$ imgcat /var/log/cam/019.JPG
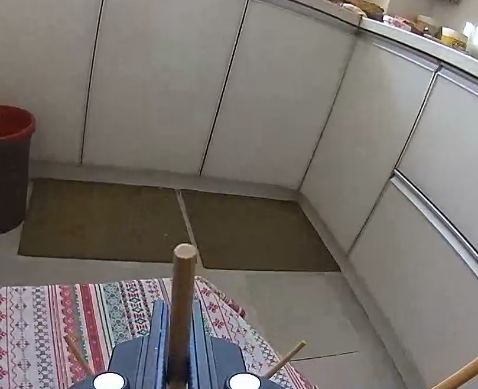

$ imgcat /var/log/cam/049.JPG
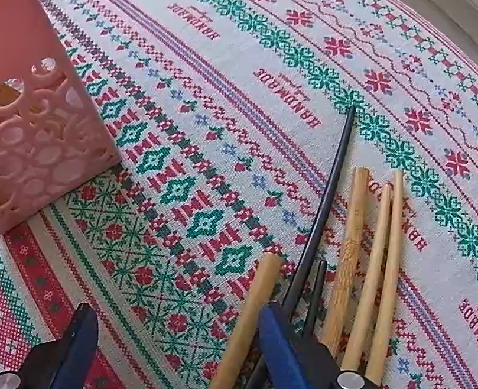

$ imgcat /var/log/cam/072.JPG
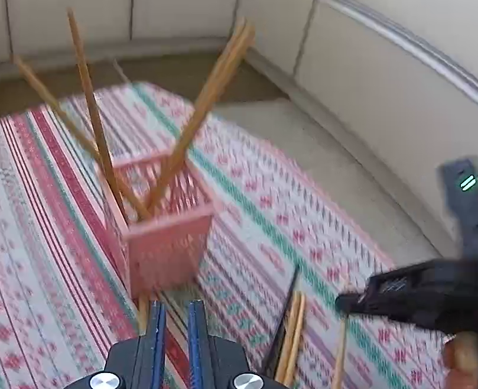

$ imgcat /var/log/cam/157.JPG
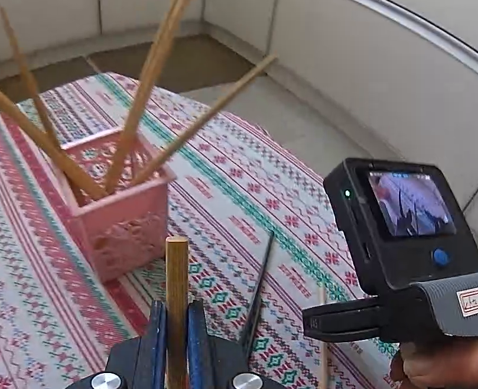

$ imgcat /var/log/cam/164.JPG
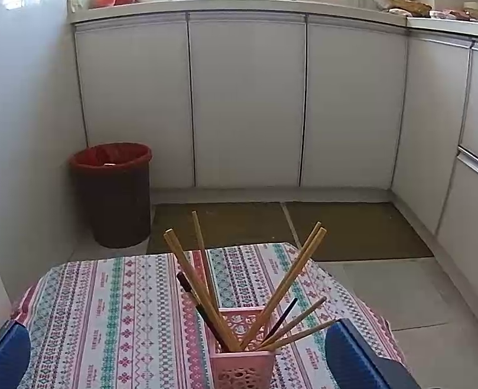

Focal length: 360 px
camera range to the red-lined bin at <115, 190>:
107.2 centimetres
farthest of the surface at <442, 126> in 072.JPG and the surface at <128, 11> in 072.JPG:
The surface at <128, 11> in 072.JPG
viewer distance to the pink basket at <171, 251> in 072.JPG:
27.8 centimetres
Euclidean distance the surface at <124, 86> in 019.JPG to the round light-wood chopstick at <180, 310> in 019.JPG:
102.8 centimetres
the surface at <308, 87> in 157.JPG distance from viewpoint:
105.2 centimetres
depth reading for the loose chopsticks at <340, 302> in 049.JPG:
12.9 centimetres
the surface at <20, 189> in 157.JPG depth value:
35.2 centimetres
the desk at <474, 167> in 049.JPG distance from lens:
16.0 centimetres
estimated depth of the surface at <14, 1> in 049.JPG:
6.2 centimetres
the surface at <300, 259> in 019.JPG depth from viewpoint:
118.6 centimetres
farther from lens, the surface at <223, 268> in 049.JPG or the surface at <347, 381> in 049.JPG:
The surface at <223, 268> in 049.JPG
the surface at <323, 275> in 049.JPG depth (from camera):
13.4 centimetres
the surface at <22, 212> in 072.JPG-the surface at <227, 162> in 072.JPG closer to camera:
The surface at <22, 212> in 072.JPG
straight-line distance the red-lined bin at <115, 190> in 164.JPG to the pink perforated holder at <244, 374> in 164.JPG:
81.7 centimetres
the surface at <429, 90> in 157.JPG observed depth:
70.5 centimetres
